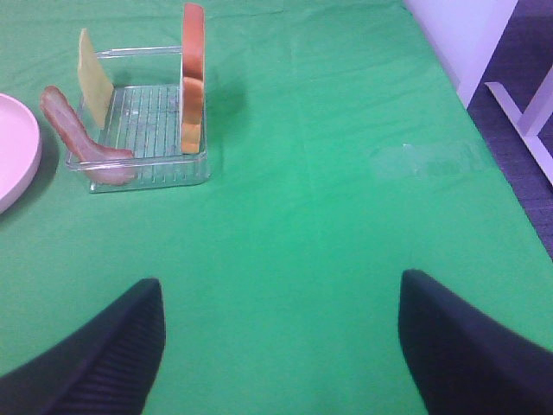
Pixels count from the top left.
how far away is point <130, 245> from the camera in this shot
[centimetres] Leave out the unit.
40.1

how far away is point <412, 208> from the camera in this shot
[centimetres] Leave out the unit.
43.1

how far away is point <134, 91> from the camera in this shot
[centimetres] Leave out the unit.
54.2

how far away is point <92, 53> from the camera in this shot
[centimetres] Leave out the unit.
49.4

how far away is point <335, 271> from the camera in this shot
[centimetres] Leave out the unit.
38.7

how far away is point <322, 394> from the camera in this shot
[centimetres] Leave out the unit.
32.2

